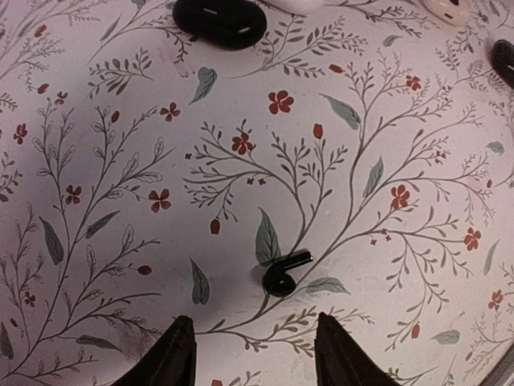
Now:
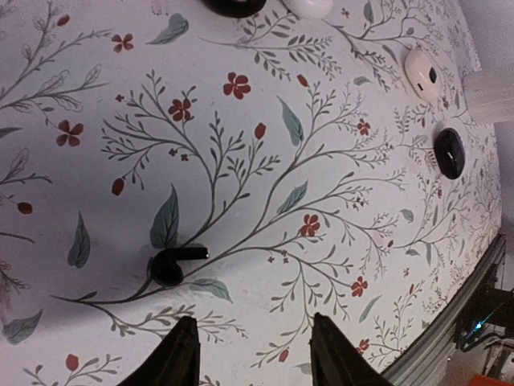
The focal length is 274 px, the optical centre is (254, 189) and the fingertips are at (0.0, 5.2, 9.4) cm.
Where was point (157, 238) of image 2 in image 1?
[264, 257]
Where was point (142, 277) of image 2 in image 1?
[260, 294]
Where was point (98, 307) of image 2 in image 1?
[229, 332]
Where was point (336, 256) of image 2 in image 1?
[437, 216]
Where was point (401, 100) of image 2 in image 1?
[438, 38]
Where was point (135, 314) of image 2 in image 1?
[263, 329]
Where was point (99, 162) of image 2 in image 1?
[192, 213]
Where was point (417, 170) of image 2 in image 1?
[486, 99]
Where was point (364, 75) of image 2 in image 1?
[390, 34]
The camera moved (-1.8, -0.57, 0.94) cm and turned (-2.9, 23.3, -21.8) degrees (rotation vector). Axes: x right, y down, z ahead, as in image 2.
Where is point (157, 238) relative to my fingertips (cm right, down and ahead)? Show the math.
Match in image 1: (264, 257)
Lens distortion: too large to triangulate
Depth by eye ≈ 12.9 cm
Right of the camera ≈ -4.8 cm
Down from the camera ≈ 2.4 cm
Offset = (right, down, depth) - fingertips = (-4.8, 2.4, 12.9) - (0.0, 5.2, 9.4) = (-4.8, -2.8, 3.5) cm
Between the fingers? no
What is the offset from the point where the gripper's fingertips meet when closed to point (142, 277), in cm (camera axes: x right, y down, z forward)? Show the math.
Match in image 1: (260, 294)
Lens distortion: too large to triangulate
Depth by eye ≈ 12.5 cm
Right of the camera ≈ -5.6 cm
Down from the camera ≈ 4.4 cm
Offset = (right, down, depth) - fingertips = (-5.6, 4.4, 12.5) - (0.0, 5.2, 9.4) = (-5.6, -0.8, 3.1) cm
Between the fingers? no
